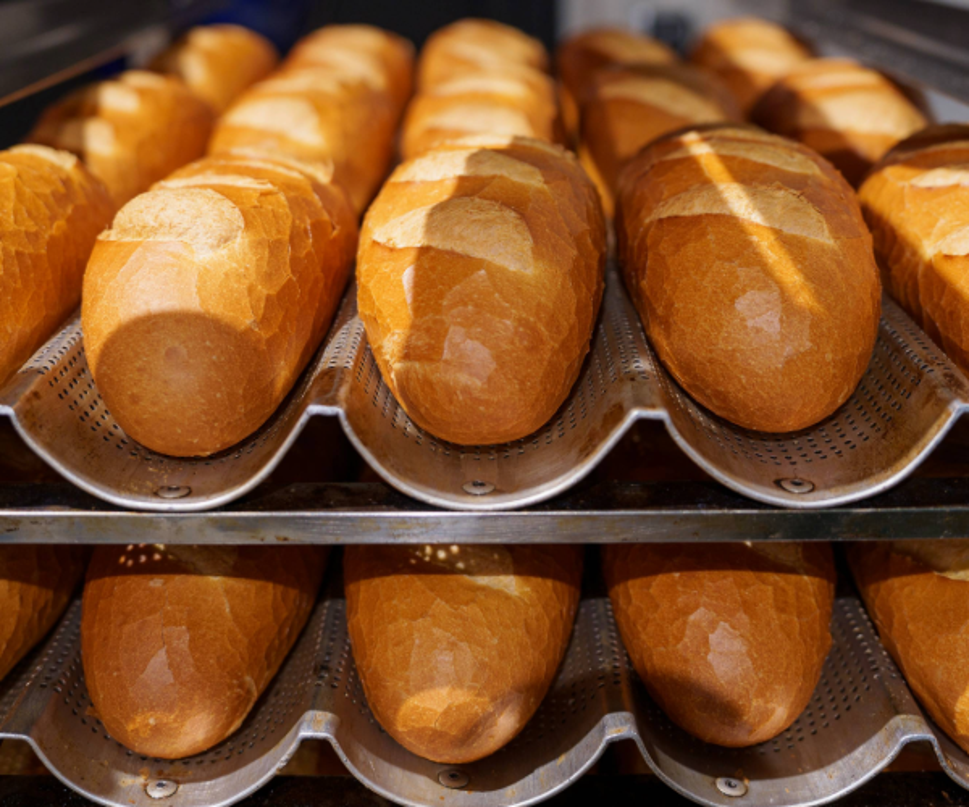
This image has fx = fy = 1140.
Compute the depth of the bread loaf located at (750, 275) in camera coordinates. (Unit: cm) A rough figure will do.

~47 cm.

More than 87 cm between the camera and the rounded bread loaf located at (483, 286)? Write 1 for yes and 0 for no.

0

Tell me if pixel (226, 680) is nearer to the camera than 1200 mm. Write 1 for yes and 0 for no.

1

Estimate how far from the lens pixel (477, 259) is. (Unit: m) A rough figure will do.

~0.48 m.

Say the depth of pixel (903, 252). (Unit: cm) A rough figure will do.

~54 cm.

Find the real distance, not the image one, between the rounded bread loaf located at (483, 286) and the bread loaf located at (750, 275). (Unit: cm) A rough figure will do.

~11 cm.

